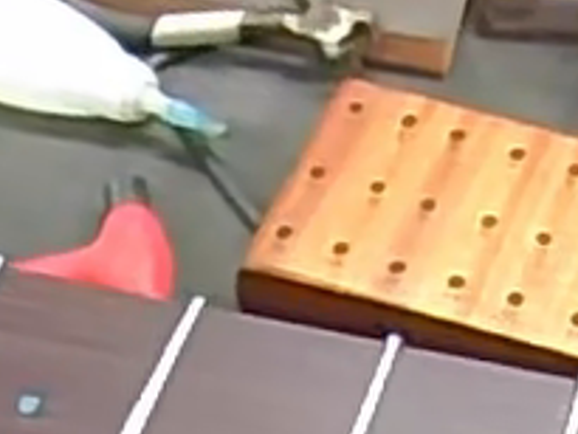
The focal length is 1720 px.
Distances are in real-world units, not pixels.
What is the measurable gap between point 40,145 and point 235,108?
2.16 inches

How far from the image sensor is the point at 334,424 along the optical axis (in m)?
0.324

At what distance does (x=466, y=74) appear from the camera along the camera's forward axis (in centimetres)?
50.5

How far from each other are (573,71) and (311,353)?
20.4cm

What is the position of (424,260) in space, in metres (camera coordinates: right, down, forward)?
(0.033, 0.011, 0.425)

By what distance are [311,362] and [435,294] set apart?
91mm

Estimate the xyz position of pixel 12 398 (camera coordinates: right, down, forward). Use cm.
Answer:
(-5.2, 3.4, 33.5)

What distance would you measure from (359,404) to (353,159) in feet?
0.433

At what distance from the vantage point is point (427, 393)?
329 millimetres

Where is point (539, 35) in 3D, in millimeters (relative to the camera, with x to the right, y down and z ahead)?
(76, -55, 518)

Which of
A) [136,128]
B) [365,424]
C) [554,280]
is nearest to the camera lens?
[365,424]

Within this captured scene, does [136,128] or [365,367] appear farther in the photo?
[136,128]

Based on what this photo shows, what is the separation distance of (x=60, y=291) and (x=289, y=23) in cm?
16.7

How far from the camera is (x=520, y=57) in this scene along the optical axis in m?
0.512

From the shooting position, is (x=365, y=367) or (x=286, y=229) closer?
(x=365, y=367)

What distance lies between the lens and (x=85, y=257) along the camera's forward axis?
44.5cm

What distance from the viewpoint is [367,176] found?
444 mm

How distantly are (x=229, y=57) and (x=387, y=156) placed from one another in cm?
7.9

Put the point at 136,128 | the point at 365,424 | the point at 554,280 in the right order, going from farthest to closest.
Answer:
1. the point at 136,128
2. the point at 554,280
3. the point at 365,424

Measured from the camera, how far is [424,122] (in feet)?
1.500

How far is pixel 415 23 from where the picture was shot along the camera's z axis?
0.505 metres

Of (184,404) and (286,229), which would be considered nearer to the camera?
(184,404)

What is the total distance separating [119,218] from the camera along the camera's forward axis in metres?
0.458
